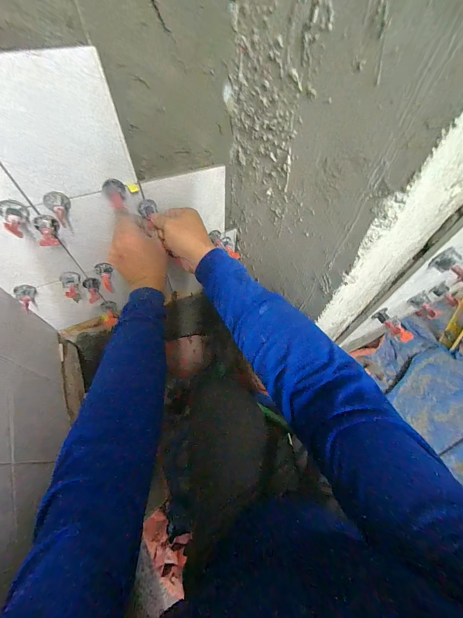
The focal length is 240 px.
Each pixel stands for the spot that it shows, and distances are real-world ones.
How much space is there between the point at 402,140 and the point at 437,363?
1133 millimetres

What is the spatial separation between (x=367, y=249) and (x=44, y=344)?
572 millimetres

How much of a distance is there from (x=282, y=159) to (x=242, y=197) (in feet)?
0.550

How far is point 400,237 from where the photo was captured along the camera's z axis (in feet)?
0.852

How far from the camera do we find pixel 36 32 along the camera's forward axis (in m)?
0.246

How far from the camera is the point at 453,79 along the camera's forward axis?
14.6 cm

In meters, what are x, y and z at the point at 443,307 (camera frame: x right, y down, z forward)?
(0.825, -0.008, 0.930)

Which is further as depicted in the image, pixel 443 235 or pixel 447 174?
pixel 443 235

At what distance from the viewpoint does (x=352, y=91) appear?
8.11 inches

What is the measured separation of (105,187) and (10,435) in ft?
1.228

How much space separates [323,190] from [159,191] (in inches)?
10.76

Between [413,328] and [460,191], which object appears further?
[413,328]

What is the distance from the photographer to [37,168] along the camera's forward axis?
1.042 feet

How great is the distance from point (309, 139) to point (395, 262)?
0.639ft

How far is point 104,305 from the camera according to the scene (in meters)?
0.561

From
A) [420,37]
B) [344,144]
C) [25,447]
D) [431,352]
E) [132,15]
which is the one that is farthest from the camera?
[431,352]

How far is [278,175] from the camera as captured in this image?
34.1cm

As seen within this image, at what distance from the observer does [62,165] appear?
328mm

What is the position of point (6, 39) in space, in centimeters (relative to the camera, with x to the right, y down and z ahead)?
(-22.1, -26.6, 24.2)

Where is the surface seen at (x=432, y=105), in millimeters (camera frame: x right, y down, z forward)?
(134, -136, 160)

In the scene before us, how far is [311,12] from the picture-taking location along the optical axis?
0.216m

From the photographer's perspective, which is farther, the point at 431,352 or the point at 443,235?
the point at 431,352

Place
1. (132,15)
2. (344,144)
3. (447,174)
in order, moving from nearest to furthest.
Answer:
(447,174), (344,144), (132,15)
